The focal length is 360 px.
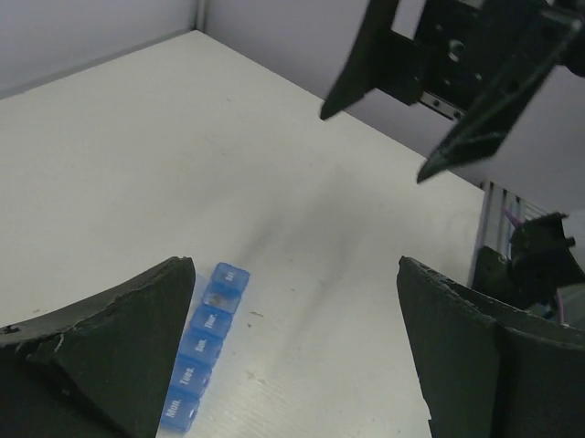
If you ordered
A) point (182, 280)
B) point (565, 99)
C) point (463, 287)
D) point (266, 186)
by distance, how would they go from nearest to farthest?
point (463, 287) < point (182, 280) < point (266, 186) < point (565, 99)

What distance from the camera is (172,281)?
12.5 centimetres

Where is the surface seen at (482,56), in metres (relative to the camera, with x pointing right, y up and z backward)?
(0.135, 0.119, -0.253)

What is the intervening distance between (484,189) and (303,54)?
18.24 inches

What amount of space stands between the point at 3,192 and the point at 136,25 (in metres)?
0.443

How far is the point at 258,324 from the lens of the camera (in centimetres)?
39.9

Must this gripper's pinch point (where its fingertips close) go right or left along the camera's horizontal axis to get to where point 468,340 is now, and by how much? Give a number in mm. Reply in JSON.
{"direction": "right", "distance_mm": 42}

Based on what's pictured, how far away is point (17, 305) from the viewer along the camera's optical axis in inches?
13.47

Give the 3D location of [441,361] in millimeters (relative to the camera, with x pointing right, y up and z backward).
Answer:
(42, -40, -101)

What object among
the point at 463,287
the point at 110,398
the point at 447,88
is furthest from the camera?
the point at 447,88

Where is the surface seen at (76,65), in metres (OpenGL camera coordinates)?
(-0.375, 0.273, -0.613)

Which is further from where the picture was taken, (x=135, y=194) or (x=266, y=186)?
(x=266, y=186)

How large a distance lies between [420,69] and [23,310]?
0.422m

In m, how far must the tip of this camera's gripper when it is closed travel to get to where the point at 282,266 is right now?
0.310

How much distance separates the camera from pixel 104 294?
10.0 cm

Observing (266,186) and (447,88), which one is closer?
(447,88)

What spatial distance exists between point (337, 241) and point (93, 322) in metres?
0.444

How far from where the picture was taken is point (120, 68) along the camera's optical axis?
62.2 cm

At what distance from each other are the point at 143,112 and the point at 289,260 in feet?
1.111

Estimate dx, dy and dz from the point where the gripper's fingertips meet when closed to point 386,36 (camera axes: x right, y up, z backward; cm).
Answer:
(7.5, 16.7, -13.6)

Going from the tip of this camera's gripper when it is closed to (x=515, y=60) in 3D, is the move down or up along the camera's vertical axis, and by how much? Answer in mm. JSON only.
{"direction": "up", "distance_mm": 120}

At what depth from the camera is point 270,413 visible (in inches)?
13.58

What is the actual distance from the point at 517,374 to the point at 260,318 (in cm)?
35.6

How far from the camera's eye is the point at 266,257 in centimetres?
45.8

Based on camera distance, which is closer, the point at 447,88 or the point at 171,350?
the point at 171,350

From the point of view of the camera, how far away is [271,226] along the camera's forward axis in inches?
19.42

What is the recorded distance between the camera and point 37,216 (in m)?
0.405
